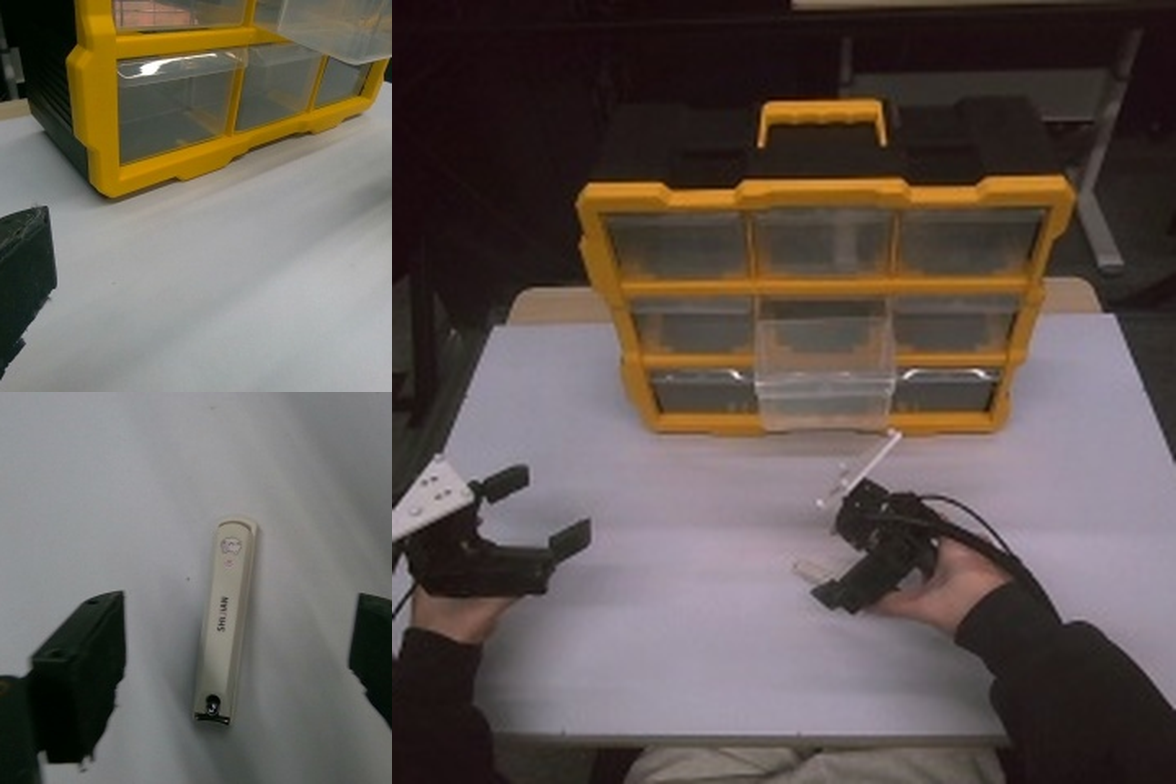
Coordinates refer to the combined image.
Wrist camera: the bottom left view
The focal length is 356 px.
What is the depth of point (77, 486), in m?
0.145
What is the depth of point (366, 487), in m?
0.130
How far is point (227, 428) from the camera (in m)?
0.142
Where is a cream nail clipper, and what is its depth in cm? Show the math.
Location: (229, 621)
Endpoints: (211, 720), (238, 519)
Size in pixels = sqrt((238 - 211)**2 + (720 - 519)**2) = 203 px
True size ~ 6.8 cm
Depth = focal length * true size / size in pixels = 356 * 6.8 / 203 = 11.9 cm
